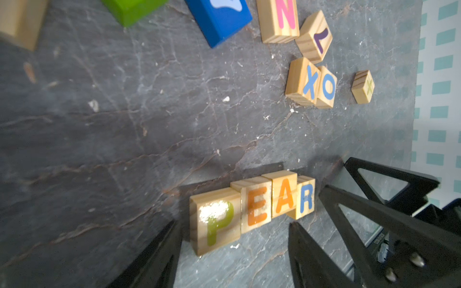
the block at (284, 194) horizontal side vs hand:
Right.
